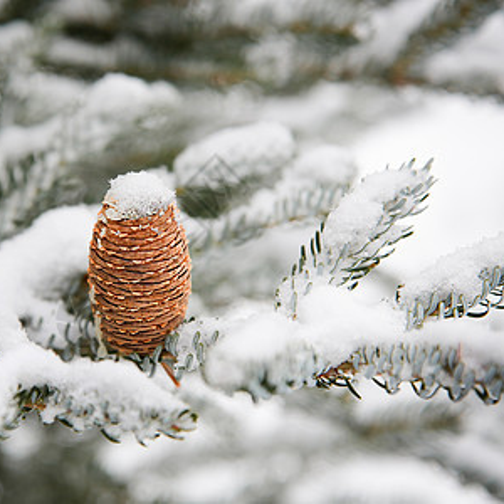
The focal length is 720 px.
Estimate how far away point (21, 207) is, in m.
0.49
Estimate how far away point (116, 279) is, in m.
0.37
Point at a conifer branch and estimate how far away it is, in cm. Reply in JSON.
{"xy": [52, 400], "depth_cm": 35.8}
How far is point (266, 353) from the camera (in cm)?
31.9
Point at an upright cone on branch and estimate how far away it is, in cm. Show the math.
Pixel: (138, 266)
Opposite edges: (136, 353), (140, 172)
Span in the image = √((140 - 136)² + (353 - 172)²) = 181 px
Actual span ≈ 9.4 cm
Depth = focal length × actual span / span in the image = 720 × 9.4 / 181 = 37.4 cm
